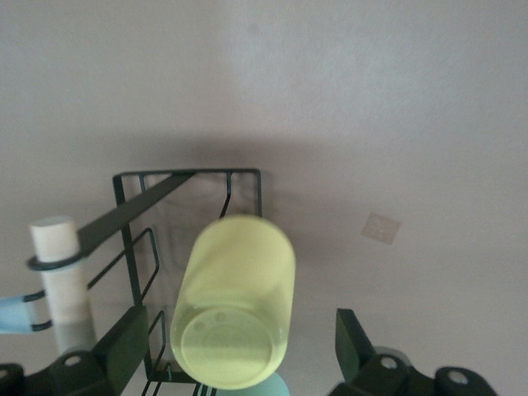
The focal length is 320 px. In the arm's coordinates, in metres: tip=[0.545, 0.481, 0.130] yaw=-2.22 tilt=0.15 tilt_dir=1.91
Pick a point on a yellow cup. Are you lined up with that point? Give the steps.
Yellow cup: pixel (229, 327)
Where the gripper would land: (245, 315)
Gap right in the picture ≈ -0.007 m
Gap up in the picture ≈ -0.001 m
Picture right, in the arm's axes = (cos(yaw), sin(yaw)) = (cos(-2.22), sin(-2.22)) = (-0.605, -0.797)
Picture up, in the arm's axes = (-sin(yaw), cos(yaw)) = (0.797, -0.605)
Move = gap right × picture right + gap up × picture up = -0.007 × (-0.605, -0.797) + (-0.001) × (0.797, -0.605) = (0.003, 0.006) m
Target = tip + move = (0.545, 0.481) + (0.003, 0.006) = (0.548, 0.487) m
Length of the move = √(0.003² + 0.006²) = 0.007 m
Lined up (within 0.02 m)? 0.007 < 0.02, so yes
